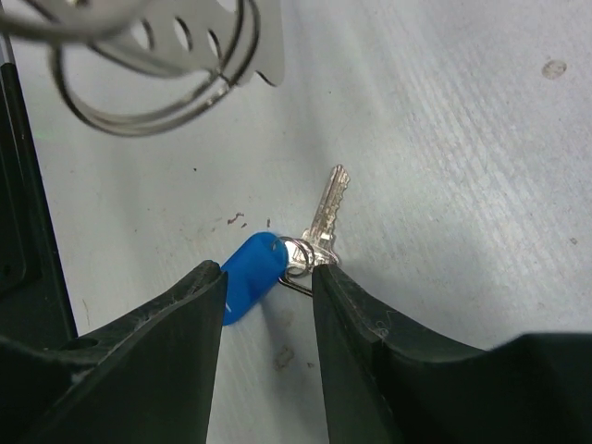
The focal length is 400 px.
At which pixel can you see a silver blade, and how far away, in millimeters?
[329, 213], 163 millimeters

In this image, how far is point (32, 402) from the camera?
0.04 m

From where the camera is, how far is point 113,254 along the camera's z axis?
0.655 ft

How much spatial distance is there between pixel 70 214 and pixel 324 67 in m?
0.15

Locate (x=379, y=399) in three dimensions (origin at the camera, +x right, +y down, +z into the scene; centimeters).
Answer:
(1.2, 2.7, 6.1)

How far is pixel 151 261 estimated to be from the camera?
0.628 ft

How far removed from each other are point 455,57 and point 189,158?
0.393ft

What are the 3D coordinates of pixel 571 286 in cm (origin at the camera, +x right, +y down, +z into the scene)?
(8.9, 2.1, 13.4)

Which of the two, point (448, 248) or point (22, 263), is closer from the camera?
point (448, 248)

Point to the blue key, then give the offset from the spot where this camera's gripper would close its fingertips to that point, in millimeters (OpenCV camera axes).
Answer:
[252, 278], offset (-8, 5, 17)

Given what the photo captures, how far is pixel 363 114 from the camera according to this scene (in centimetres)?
16.1

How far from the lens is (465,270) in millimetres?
145

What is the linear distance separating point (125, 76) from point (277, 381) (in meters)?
0.17

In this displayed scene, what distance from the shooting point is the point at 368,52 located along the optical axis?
6.40 inches

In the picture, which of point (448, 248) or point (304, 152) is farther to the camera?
point (304, 152)

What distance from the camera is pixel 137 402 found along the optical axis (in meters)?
0.06

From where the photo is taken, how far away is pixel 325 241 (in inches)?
6.39

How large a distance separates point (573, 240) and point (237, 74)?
0.481 feet

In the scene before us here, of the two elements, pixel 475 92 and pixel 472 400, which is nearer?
pixel 472 400
